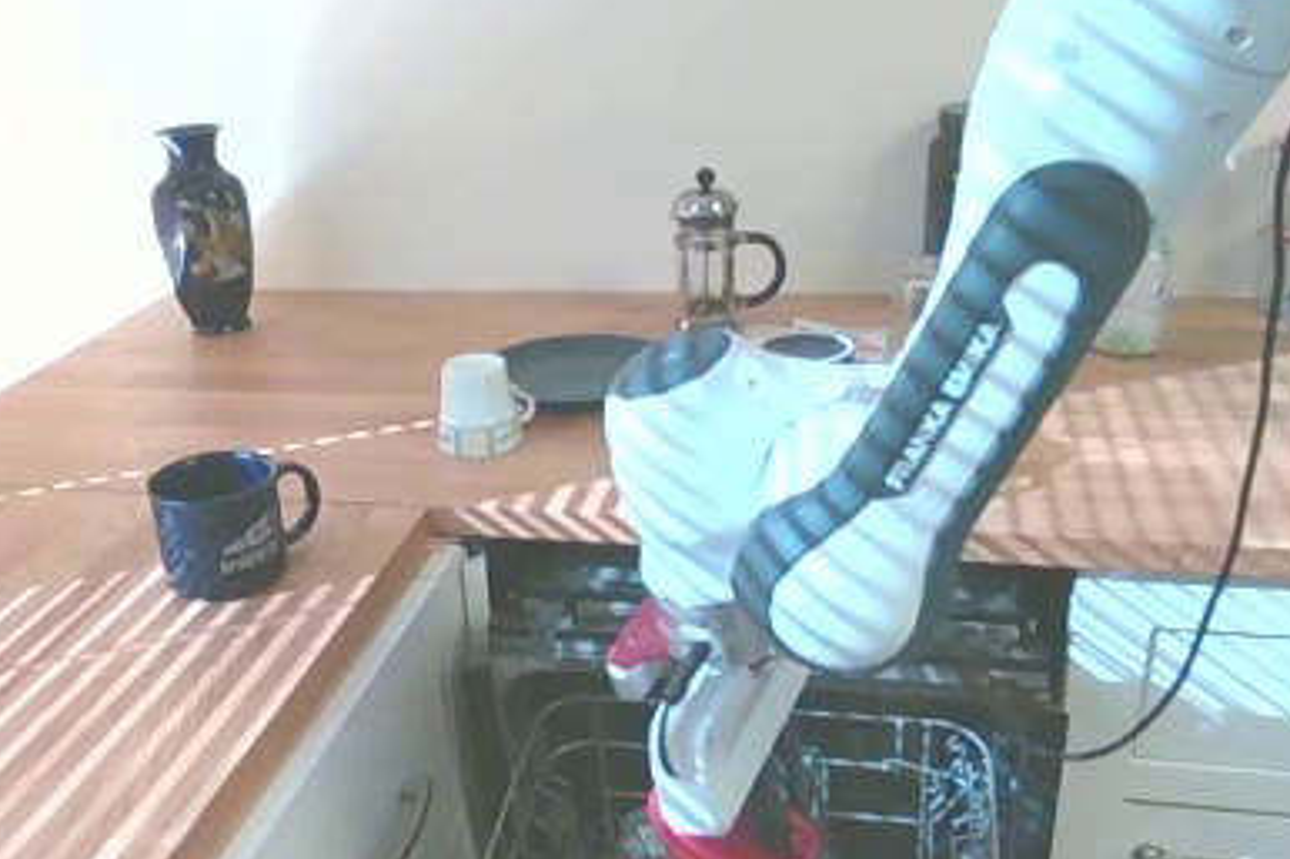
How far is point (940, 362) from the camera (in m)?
0.544
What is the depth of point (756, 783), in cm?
82.3
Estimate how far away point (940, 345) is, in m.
0.543
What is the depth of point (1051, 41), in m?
0.522
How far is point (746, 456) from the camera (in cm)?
68.3
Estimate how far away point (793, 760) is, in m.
0.832
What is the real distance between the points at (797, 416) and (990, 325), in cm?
15.3
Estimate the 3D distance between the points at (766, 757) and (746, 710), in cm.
5.6
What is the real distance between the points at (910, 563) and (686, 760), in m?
0.198
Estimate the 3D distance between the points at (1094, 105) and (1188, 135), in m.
0.038
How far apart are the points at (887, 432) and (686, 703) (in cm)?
22.6
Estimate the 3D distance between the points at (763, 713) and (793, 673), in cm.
4.5
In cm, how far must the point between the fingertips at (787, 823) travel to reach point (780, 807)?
3.5
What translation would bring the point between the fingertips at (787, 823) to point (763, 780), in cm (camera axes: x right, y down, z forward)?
-2.3, -3.8, -4.2
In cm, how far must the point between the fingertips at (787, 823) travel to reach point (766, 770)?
7.4
